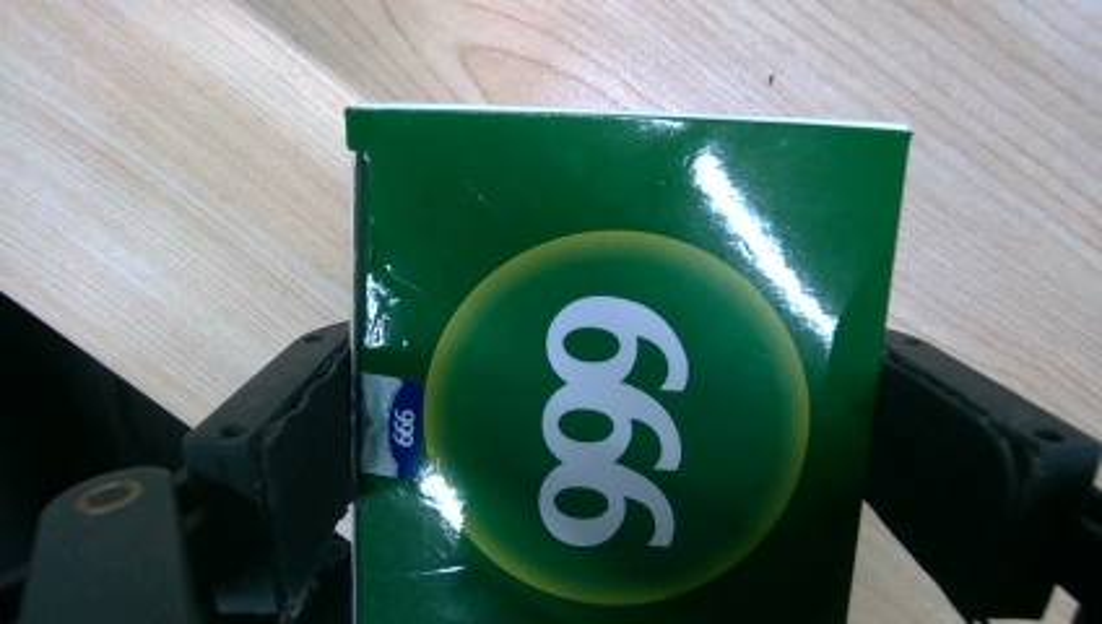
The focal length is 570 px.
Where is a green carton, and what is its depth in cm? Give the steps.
Pixel: (625, 266)
Edge pixels: (357, 365), (879, 365)
Apparent span = 879 − 357 = 522 px
Physical span ≈ 7.2 cm
Depth = focal length × physical span ÷ apparent span = 570 × 7.2 ÷ 522 = 7.9 cm
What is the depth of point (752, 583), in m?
0.080
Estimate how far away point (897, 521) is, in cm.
7.9
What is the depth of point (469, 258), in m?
0.076
